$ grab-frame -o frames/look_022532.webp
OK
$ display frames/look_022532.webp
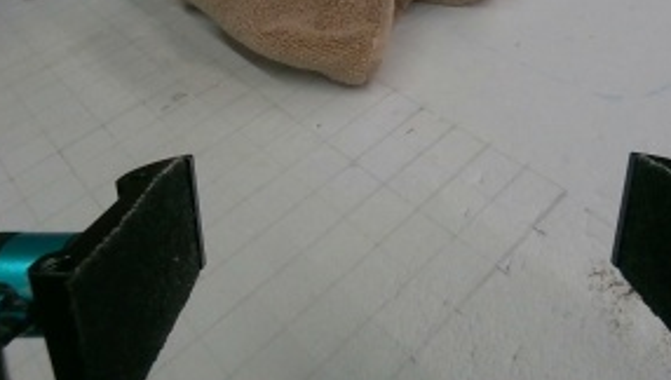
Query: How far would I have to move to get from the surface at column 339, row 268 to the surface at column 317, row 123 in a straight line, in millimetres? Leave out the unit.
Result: 83
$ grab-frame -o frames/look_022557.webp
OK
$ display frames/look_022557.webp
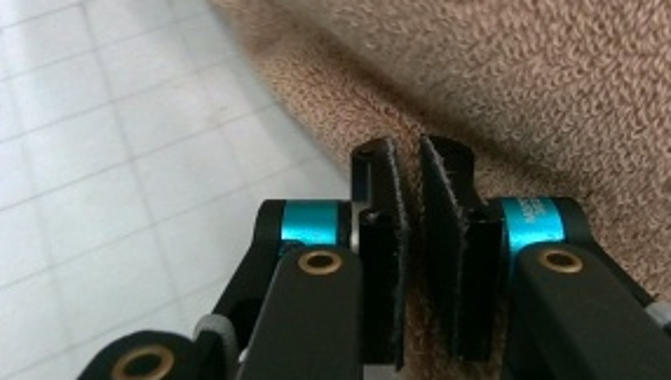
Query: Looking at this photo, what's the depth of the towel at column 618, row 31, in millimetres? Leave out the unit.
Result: 79
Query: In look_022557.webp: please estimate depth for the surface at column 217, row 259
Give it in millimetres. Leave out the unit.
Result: 121
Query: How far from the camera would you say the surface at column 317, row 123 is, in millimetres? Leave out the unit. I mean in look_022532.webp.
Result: 250
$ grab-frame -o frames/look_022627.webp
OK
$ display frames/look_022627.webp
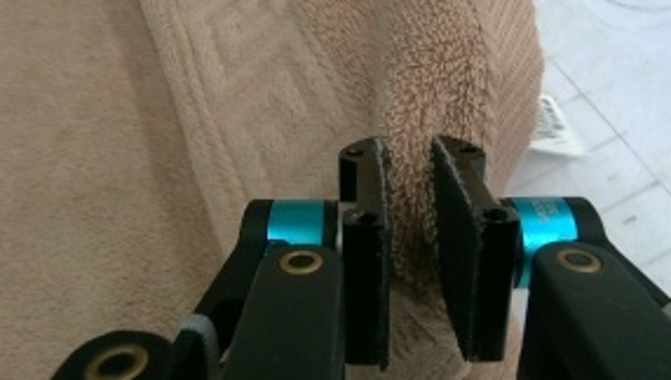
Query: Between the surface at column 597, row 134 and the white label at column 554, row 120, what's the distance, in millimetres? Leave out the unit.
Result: 15
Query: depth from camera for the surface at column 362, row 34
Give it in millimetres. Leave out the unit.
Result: 159
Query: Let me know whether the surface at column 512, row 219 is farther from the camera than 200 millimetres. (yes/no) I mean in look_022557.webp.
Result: no
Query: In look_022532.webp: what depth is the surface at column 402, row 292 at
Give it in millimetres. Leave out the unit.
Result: 187
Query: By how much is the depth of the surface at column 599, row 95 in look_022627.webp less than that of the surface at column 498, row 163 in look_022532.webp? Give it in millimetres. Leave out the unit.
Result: 44
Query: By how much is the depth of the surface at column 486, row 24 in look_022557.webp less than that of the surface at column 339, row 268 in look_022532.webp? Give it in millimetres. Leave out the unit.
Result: 92
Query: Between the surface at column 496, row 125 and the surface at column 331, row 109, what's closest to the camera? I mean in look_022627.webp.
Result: surface at column 496, row 125
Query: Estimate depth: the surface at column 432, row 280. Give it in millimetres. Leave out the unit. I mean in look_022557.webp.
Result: 93
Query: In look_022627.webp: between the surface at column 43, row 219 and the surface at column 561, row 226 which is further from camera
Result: surface at column 43, row 219
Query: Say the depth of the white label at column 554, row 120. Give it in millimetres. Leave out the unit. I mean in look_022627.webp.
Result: 175
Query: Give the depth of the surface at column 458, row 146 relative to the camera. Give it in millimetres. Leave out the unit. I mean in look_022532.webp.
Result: 230
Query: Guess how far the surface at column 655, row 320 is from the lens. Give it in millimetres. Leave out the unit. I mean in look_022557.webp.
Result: 64
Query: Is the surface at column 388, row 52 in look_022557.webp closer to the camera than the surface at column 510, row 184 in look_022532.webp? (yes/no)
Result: yes
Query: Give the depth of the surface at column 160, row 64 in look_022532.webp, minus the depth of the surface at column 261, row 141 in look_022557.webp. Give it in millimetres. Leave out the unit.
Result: 163
